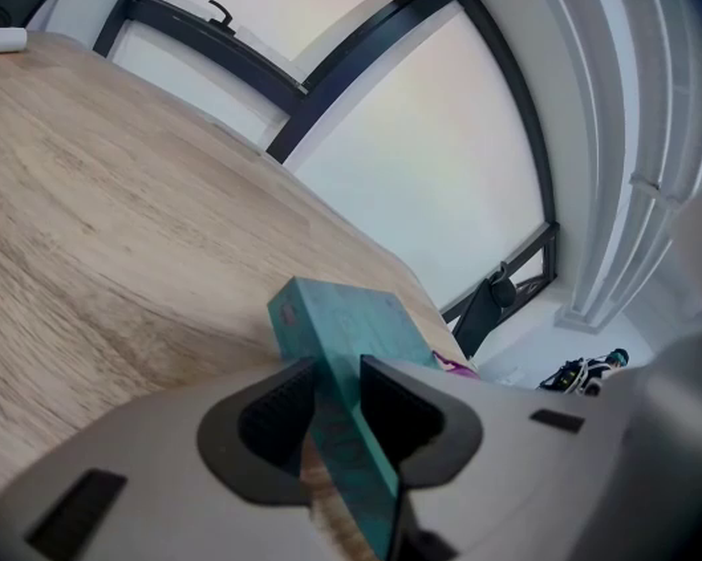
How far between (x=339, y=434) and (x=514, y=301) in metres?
1.308

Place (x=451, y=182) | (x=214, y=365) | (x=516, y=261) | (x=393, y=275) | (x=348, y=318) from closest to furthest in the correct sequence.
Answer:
(x=214, y=365)
(x=348, y=318)
(x=393, y=275)
(x=451, y=182)
(x=516, y=261)

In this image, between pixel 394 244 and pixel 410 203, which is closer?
pixel 410 203

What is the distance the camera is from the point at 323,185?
0.769 metres

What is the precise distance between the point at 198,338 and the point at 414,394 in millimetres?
107

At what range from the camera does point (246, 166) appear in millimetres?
255

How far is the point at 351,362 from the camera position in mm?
118

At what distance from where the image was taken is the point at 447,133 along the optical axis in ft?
2.292

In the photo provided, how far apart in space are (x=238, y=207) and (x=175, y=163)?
0.083m

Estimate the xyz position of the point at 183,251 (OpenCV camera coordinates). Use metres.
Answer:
(-0.111, -0.018, 0.107)

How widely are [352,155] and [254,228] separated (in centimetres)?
69.9

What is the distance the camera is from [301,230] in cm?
26.1

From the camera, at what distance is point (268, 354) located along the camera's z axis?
0.117 m

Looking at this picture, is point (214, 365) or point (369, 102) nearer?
point (214, 365)

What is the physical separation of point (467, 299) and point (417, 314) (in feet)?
4.315

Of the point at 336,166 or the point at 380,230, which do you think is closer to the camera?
the point at 336,166

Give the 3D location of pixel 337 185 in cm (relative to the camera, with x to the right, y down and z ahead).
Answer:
(-5.2, -40.1, 78.1)

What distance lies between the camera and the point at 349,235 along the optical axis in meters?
0.411

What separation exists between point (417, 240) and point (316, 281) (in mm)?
1025

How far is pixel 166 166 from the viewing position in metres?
0.126

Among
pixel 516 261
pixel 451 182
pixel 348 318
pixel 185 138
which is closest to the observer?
pixel 348 318

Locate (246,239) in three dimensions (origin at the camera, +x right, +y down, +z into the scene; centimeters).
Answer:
(-9.5, -3.6, 16.3)

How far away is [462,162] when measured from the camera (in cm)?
80.1
